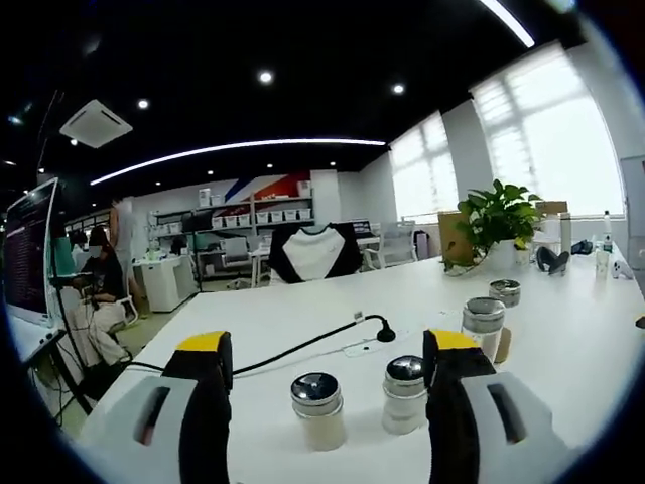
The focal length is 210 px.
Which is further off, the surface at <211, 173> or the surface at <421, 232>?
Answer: The farther one is the surface at <211, 173>.
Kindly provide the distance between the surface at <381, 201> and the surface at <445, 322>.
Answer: I get 4.49 metres.
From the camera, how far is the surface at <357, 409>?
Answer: The surface at <357, 409> sits about 0.20 metres away.
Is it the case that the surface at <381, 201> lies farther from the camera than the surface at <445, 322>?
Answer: Yes.
